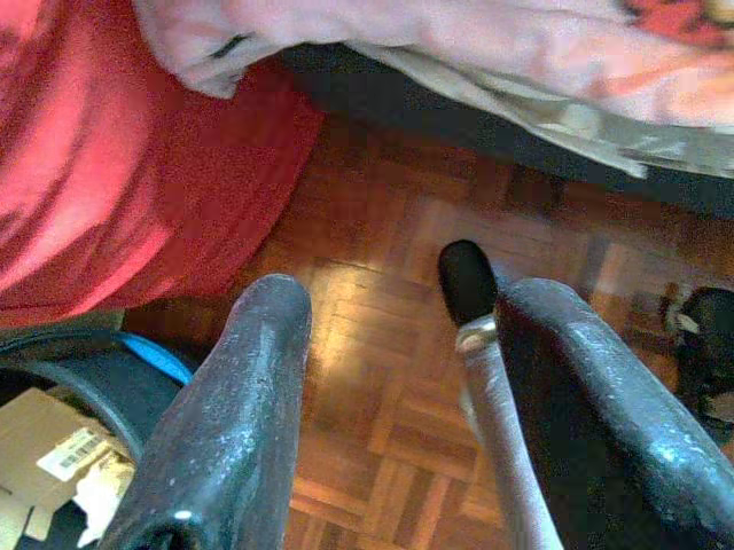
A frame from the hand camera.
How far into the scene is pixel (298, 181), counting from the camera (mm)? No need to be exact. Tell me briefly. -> Pixel (298, 181) sits 665 mm from the camera.
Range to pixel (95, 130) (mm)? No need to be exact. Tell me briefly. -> The distance between the lens and pixel (95, 130) is 329 mm.
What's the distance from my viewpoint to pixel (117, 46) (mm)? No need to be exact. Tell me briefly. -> The z-distance from the camera to pixel (117, 46) is 327 mm.
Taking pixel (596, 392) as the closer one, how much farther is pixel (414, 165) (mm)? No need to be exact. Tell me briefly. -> Subtracting the depth of pixel (596, 392) from that of pixel (414, 165) gives 585 mm.
